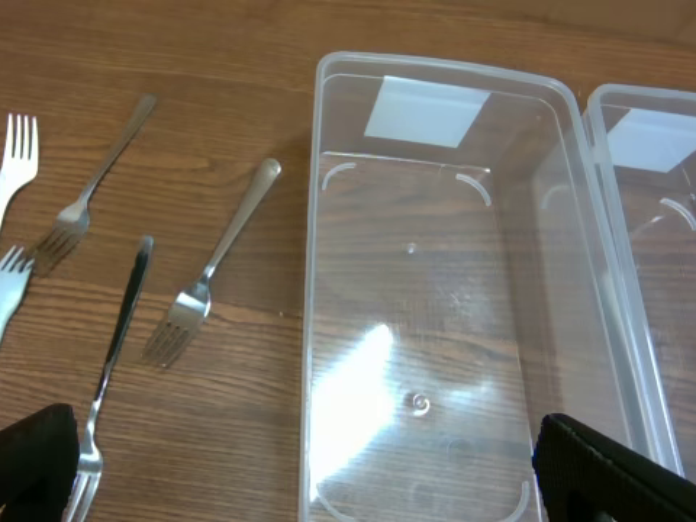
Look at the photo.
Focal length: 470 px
* **lateral gap from the fingertips to the slim white plastic handle @ x=3, y=196 (cm; positive means right):** -23.2
* **lateral gap from the fingertips to the white plastic fork @ x=22, y=139 (cm; count right as positive):** -23.1
* **TCP to the white plastic fork @ x=22, y=139 along tool axis (cm):** 31.0
* **gripper approach distance the slim white plastic handle @ x=3, y=196 (cm):** 26.8
